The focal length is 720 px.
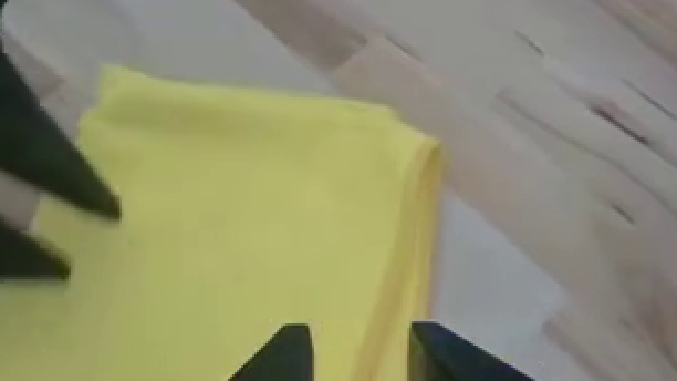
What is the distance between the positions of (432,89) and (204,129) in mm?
108

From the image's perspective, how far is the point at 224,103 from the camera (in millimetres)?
330

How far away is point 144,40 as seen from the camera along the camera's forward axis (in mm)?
357

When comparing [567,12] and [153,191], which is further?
[567,12]

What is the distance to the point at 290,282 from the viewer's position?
0.29 m

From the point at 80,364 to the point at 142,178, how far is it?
8.5 cm

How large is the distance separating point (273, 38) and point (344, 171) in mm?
86

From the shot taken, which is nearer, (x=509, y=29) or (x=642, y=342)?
(x=642, y=342)

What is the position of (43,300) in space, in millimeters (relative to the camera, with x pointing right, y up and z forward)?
(-119, -44, 280)

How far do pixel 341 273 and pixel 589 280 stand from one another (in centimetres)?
10.1

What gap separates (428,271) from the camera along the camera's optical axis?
300 mm

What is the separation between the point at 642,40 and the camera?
35.9cm

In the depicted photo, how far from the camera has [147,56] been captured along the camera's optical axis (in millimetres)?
352

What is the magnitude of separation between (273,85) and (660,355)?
0.20 m

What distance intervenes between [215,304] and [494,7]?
8.01 inches

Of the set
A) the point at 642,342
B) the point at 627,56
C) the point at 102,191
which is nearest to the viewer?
the point at 102,191

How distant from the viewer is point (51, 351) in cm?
27.2

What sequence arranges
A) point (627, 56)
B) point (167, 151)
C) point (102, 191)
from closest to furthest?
point (102, 191), point (167, 151), point (627, 56)

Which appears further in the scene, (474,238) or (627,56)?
(627,56)

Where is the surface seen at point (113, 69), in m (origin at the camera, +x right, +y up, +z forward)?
(-0.110, 0.059, 0.348)

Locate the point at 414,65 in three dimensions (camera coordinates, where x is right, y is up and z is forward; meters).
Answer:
(0.036, 0.059, 0.351)

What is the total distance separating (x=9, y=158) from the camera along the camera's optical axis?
0.742 ft

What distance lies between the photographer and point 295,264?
11.63 inches
